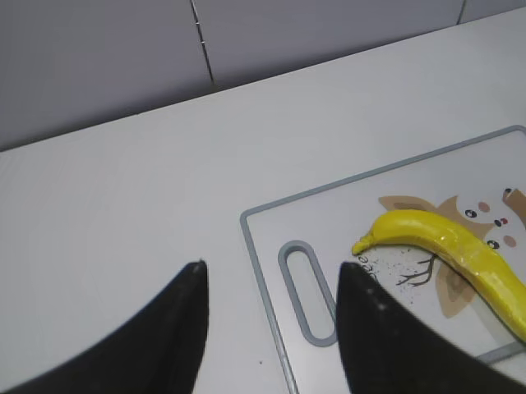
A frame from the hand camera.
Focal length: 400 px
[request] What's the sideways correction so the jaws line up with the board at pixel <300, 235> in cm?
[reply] 3.5 cm to the right
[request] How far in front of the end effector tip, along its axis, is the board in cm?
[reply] 29.8 cm
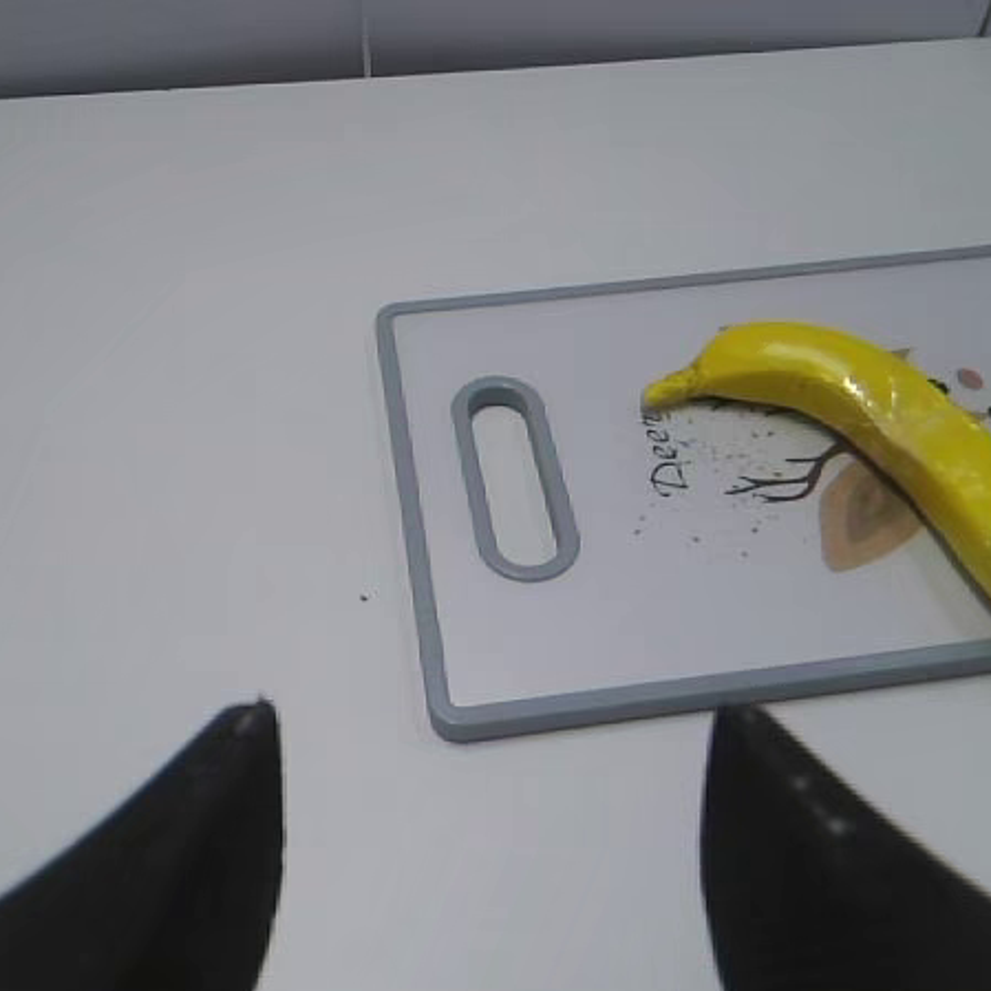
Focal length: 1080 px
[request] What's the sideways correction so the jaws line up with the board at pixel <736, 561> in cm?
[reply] 9.6 cm to the right
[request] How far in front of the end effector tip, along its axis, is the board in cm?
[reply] 27.7 cm
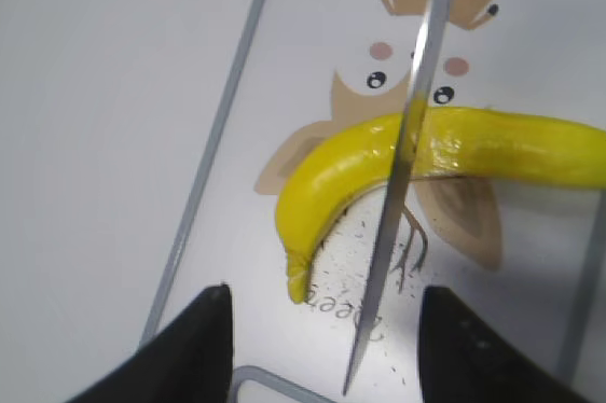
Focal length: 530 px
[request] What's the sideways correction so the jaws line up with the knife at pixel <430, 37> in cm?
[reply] 6.0 cm to the right
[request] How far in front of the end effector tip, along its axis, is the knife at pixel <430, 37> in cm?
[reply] 19.7 cm
